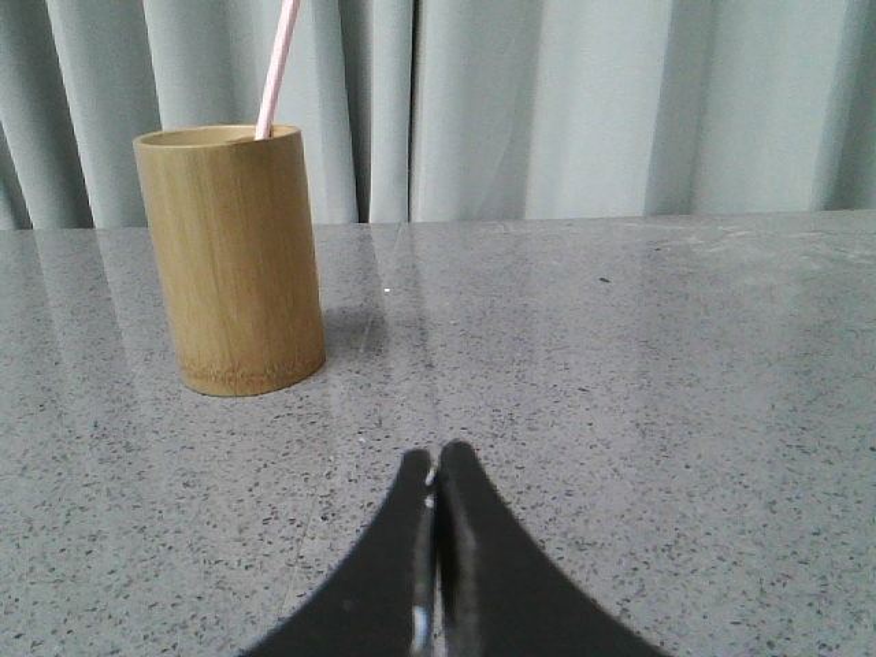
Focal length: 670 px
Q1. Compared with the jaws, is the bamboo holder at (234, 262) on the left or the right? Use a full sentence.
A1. The side of the gripper that the bamboo holder is on is the left.

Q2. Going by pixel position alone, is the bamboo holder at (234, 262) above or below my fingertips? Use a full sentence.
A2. The bamboo holder at (234, 262) appears above the fingertips in the image.

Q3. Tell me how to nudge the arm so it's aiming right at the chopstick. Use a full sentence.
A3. Pointing the fingers straight at the chopstick calls for a shift of 91 mm left and 65 mm up.

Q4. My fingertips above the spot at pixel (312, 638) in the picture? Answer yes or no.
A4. Yes.

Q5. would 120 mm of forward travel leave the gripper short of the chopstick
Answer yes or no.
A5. yes

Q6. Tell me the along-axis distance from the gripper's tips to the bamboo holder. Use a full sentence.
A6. The forward offset of the bamboo holder from the gripper's fingertips along the gripper's axis is 210 mm.

